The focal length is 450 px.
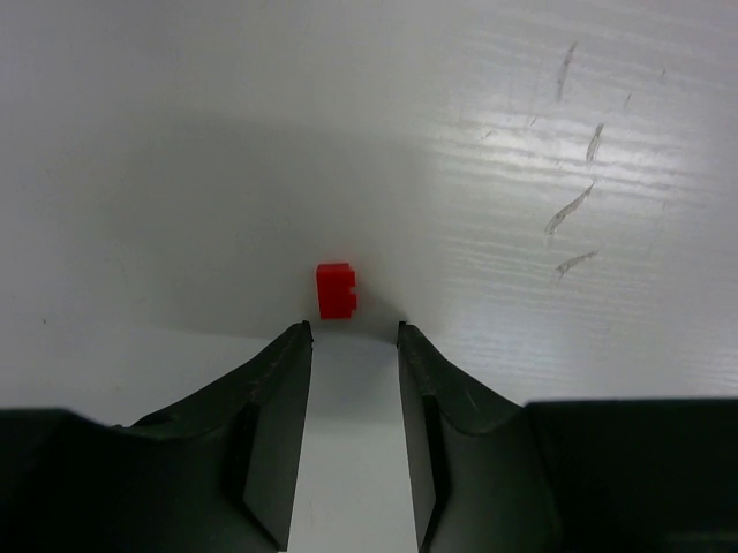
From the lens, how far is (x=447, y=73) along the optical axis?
0.394 ft

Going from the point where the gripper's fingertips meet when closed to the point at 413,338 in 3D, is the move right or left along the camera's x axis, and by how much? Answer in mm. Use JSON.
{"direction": "right", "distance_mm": 18}

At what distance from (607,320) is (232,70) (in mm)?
137

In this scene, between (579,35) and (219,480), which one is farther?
(579,35)

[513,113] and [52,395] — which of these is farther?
[52,395]

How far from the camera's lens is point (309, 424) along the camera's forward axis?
0.541ft

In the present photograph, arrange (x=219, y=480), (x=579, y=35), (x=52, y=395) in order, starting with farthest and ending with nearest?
(x=52, y=395), (x=579, y=35), (x=219, y=480)

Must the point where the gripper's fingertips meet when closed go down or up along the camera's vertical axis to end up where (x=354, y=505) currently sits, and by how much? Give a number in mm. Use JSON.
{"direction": "down", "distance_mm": 73}

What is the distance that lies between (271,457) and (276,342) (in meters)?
0.04

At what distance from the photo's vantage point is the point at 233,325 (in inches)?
5.91

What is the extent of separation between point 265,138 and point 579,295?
0.11 m

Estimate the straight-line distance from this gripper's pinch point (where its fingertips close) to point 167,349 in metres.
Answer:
0.06

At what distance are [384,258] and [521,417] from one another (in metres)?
0.10

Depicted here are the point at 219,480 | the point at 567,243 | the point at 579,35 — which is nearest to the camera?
the point at 219,480

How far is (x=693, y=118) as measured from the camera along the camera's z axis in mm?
124

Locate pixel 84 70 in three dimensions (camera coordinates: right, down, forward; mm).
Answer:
(-78, -56, 120)

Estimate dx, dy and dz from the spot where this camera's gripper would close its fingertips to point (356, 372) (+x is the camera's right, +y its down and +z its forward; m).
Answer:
(0.001, 0.015, 0.007)

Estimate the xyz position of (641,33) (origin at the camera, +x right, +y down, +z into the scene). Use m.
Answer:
(0.070, -0.063, 0.116)

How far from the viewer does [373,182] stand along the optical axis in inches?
5.18

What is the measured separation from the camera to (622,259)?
140mm

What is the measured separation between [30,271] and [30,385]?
1.79 inches

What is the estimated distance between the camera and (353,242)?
13.9 cm

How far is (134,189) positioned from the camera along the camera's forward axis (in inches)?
5.23

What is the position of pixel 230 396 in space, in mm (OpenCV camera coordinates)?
(-27, 23, 86)

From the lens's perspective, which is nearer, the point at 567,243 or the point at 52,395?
the point at 567,243

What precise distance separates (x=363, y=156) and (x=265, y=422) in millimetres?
77

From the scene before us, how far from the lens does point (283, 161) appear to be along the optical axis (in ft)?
0.42
